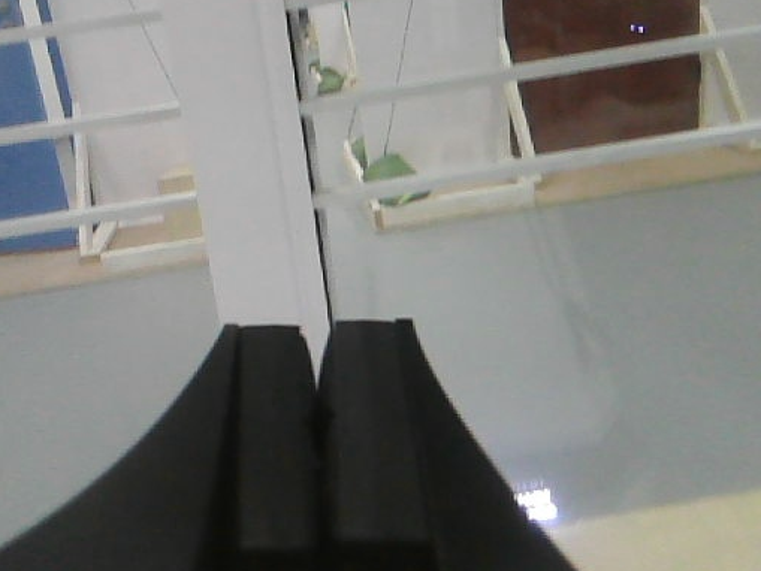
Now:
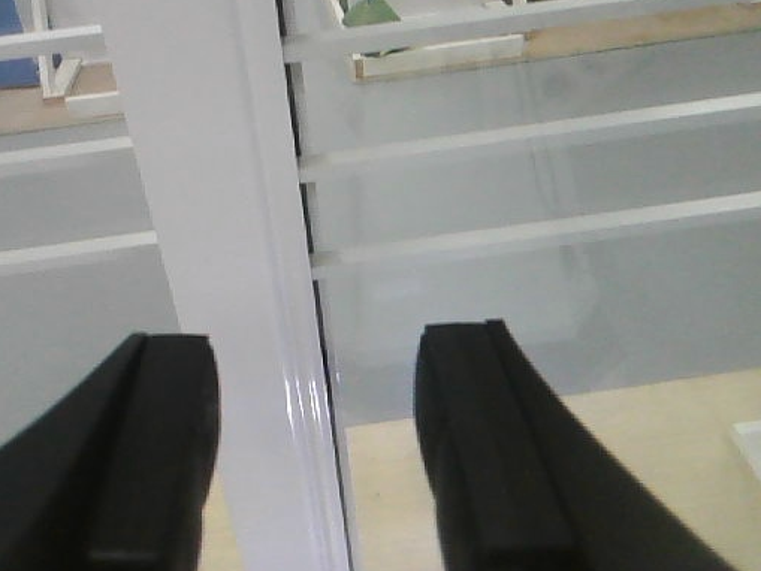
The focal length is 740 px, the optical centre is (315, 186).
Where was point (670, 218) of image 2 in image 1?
[607, 153]
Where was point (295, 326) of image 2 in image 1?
[305, 250]
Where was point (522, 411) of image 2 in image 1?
on the gripper
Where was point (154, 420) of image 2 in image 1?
on the gripper
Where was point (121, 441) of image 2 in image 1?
on the gripper
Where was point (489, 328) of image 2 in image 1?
on the gripper
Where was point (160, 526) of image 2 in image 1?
on the gripper
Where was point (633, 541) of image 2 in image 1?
on the gripper
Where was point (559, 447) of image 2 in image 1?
on the gripper
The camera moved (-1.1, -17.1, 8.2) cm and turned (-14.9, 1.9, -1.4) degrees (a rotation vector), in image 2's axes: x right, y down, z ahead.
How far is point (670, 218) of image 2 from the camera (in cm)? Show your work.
In image 1: (607, 153)
Lens distortion: small
Corrected for the turn = (607, 153) rotated by (14.9, -1.9, 1.4) degrees = (595, -38)
Disparity in y = -38 - 218 = -256 px
Pixels from centre = -38 - 186 = -224 px
Depth = (focal length · move down - pixels from centre · move ahead) / disparity = (740 · (-17.1) - (-224) · 8.2) / (-256) = (-12654 - (-1836.8)) / (-256) = -10817.2 / (-256) = 42.3 cm
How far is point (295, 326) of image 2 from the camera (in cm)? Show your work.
In image 1: (305, 250)
Lens distortion: small
Corrected for the turn = (305, 250) rotated by (14.9, -1.9, 1.4) degrees = (281, 55)
Disparity in y = 55 - 326 = -271 px
Pixels from centre = 55 - 186 = -131 px
Depth = (focal length · move down - pixels from centre · move ahead) / disparity = (740 · (-17.1) - (-131) · 8.2) / (-271) = (-12654 - (-1074.2)) / (-271) = -11579.8 / (-271) = 42.7 cm
